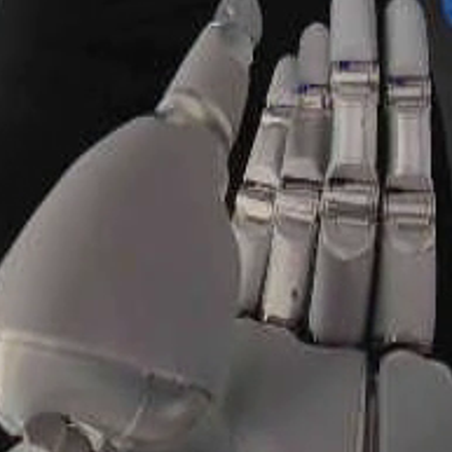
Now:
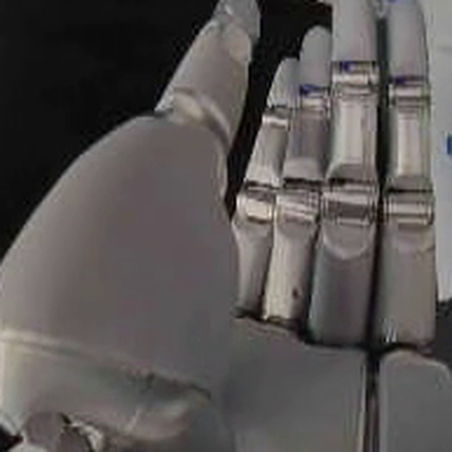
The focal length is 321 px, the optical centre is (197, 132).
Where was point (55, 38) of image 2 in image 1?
[103, 59]
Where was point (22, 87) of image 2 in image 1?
[71, 108]
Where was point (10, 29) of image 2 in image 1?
[56, 50]
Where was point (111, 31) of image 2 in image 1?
[160, 51]
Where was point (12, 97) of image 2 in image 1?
[62, 118]
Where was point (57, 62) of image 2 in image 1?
[106, 82]
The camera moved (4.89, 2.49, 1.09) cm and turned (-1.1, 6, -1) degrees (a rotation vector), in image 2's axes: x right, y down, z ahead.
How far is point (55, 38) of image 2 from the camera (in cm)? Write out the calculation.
Match in image 1: (103, 59)
Lens distortion: too large to triangulate
Estimated depth ≈ 90.7 cm
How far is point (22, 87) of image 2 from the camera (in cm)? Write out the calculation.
Match in image 1: (71, 108)
Lens distortion: too large to triangulate
Estimated depth ≈ 86.4 cm
